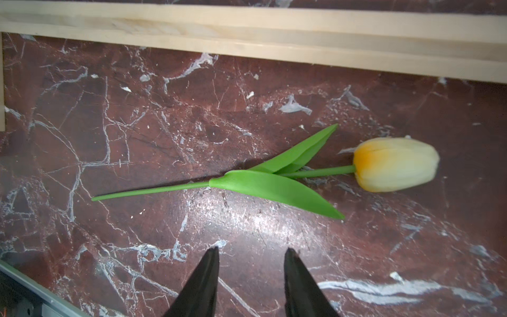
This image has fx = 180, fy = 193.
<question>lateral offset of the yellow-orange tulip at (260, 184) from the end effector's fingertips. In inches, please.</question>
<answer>Centering the tool tip on the yellow-orange tulip at (260, 184) calls for a sideways translation of 0.3 inches to the right.</answer>
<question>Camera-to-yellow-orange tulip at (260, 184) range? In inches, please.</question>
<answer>The yellow-orange tulip at (260, 184) is at a depth of 5.8 inches.</answer>
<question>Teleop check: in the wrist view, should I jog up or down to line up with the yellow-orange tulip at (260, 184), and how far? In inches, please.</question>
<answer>In the wrist camera image, the vertical offset of the yellow-orange tulip at (260, 184) from the gripper's pointing line is 0.1 inches up.</answer>
